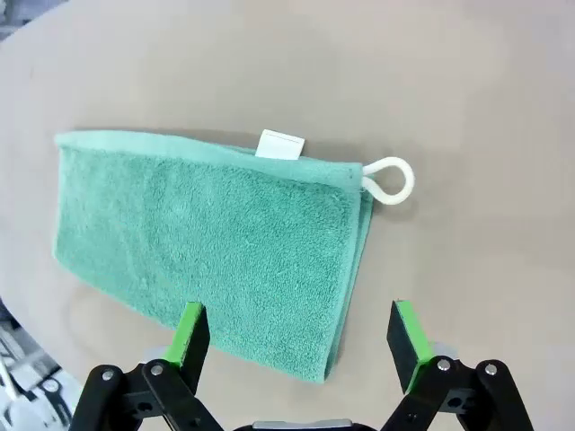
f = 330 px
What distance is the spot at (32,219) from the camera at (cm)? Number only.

38.7

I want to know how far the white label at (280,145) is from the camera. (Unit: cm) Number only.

22.4

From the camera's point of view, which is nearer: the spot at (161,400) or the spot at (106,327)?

spot at (161,400)

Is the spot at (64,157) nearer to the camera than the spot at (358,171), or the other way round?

spot at (358,171)

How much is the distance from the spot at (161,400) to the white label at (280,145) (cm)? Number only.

18.3

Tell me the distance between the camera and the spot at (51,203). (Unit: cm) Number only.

35.5

